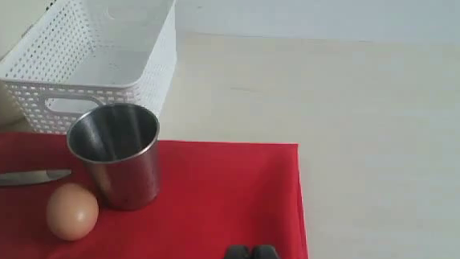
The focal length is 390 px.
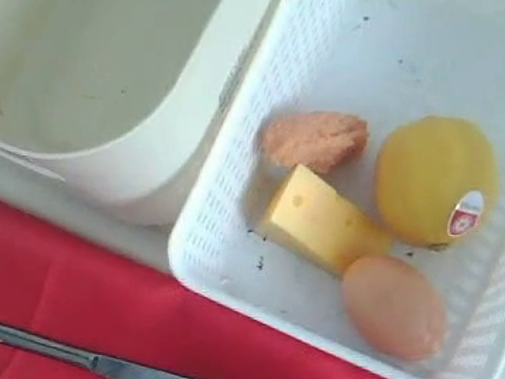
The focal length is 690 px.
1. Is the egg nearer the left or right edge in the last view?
Right
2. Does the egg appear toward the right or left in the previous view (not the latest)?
Left
